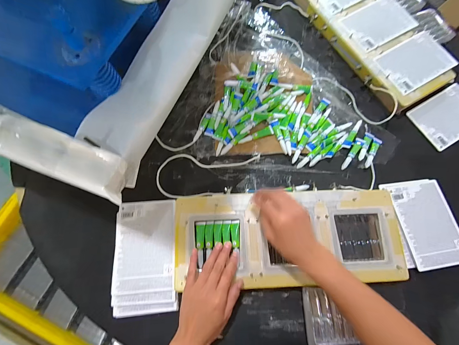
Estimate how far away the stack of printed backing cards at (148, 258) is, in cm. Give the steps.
Opposite edges: (141, 201), (144, 314)
Actual span: about 21.8 cm
Span in pixels = sqrt((144 - 141)^2 + (314 - 201)^2) = 113 px
Focal length: about 230 px
Distance from the camera = focal length * actual span / span in pixels = 230 * 21.8 / 113 = 44.4 cm
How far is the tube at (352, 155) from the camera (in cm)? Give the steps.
Opposite edges: (361, 138), (343, 170)
Actual span: about 8.1 cm
Span in pixels = sqrt((361 - 343)^2 + (170 - 138)^2) = 37 px
Distance from the camera = focal length * actual span / span in pixels = 230 * 8.1 / 37 = 50.4 cm
